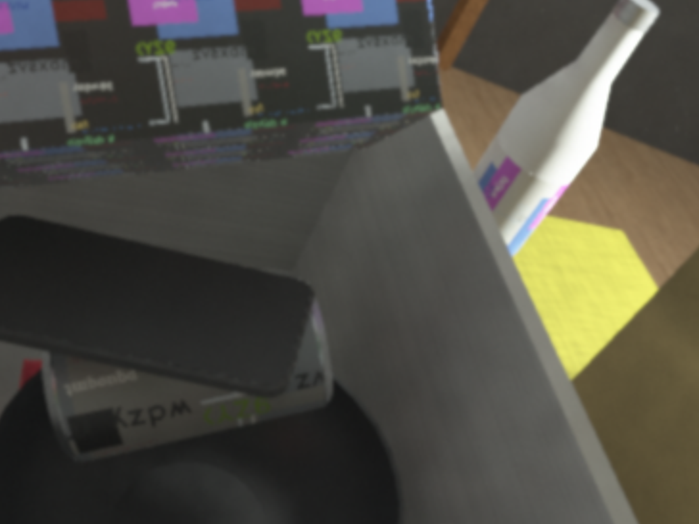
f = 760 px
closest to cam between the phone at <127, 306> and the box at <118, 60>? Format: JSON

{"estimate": "box"}

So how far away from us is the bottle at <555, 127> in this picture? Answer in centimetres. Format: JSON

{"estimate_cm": 59.8}

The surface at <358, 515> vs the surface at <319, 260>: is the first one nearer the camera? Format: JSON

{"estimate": true}

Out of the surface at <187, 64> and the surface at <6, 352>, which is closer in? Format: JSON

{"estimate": "surface at <187, 64>"}

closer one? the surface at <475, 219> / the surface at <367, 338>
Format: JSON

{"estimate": "surface at <475, 219>"}

